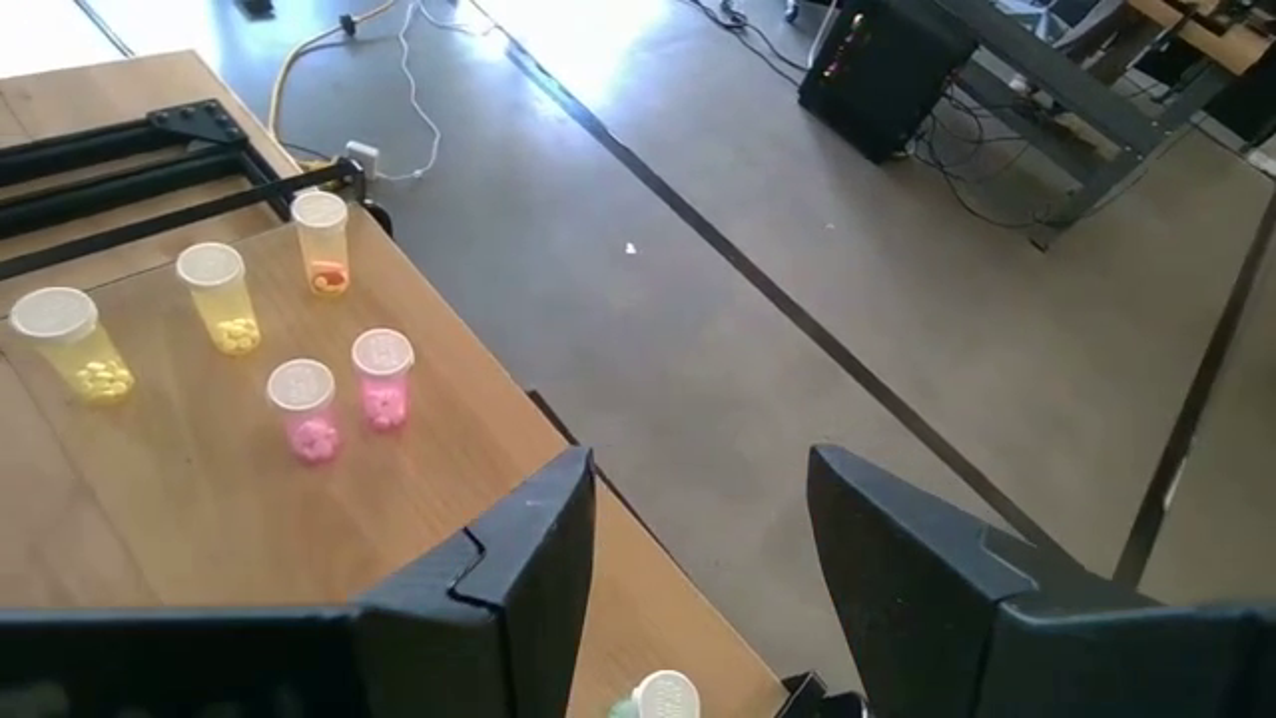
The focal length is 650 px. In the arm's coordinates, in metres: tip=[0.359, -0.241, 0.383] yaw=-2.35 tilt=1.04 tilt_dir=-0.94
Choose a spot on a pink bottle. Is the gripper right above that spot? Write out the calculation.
Pink bottle: pixel (383, 356)
Going straight down, the gripper lands at: (529, 713)
Error right in the image ≈ -0.095 m
Error up in the image ≈ 0.135 m
Image right, in the arm's axes = (cos(yaw), sin(yaw)) = (cos(-2.35), sin(-2.35)) = (-0.703, -0.711)
Image up, in the arm's axes = (-sin(yaw), cos(yaw)) = (0.711, -0.703)
Move = error right × image right + error up × image up = -0.095 × (-0.703, -0.711) + 0.135 × (0.711, -0.703) = (0.163, -0.027) m
Goal = tip + move = (0.359, -0.241) + (0.163, -0.027) = (0.522, -0.268) m
Distance to move = √(0.163² + (-0.027)²) = 0.165 m
Lined up (within 0.02 m)? 0.165 ≥ 0.02, so no
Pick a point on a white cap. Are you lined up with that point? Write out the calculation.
White cap: pixel (54, 312)
Going straight down, the gripper lands at: (529, 713)
Error right in the image ≈ -0.227 m
Error up in the image ≈ 0.127 m
Image right, in the arm's axes = (cos(yaw), sin(yaw)) = (cos(-2.35), sin(-2.35)) = (-0.703, -0.711)
Image up, in the arm's axes = (-sin(yaw), cos(yaw)) = (0.711, -0.703)
Move = error right × image right + error up × image up = -0.227 × (-0.703, -0.711) + 0.127 × (0.711, -0.703) = (0.250, 0.072) m
Goal = tip + move = (0.359, -0.241) + (0.250, 0.072) = (0.609, -0.169) m
Distance to move = √(0.250² + 0.072²) = 0.260 m
Lined up (within 0.02 m)? 0.260 ≥ 0.02, so no
